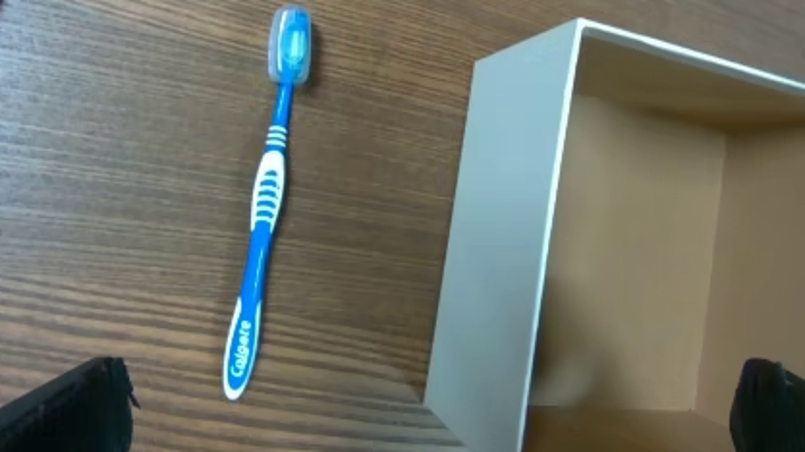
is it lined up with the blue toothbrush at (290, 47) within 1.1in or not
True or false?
False
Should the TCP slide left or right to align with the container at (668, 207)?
Right
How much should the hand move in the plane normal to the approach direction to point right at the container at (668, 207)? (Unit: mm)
144mm to the right / 119mm down
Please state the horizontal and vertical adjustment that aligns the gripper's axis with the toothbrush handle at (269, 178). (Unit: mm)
76mm to the left / 60mm down
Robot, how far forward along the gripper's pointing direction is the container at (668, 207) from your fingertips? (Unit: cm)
Approximately 26.4cm
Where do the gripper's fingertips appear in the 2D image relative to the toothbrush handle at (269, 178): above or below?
Below
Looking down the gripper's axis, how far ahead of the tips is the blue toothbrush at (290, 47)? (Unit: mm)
Approximately 211mm
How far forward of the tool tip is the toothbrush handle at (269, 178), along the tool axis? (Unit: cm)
Approximately 18.8cm
